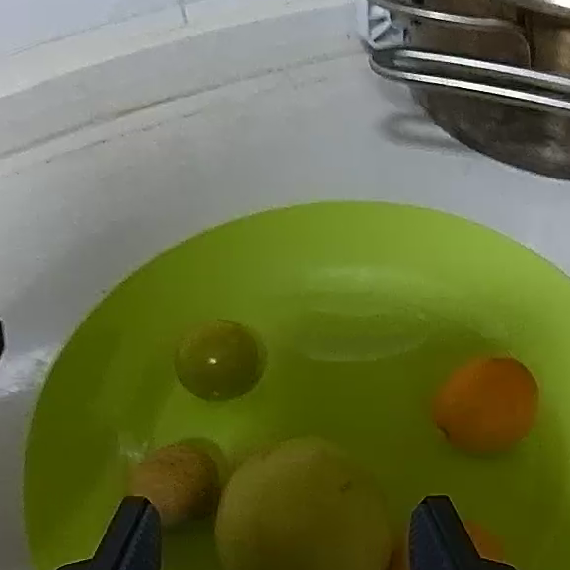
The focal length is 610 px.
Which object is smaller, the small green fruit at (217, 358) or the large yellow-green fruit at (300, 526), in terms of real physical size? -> The small green fruit
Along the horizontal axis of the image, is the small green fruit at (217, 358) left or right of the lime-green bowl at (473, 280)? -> Left
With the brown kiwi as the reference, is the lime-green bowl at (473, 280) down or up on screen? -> Up
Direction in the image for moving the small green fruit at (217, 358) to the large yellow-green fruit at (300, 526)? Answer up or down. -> Down
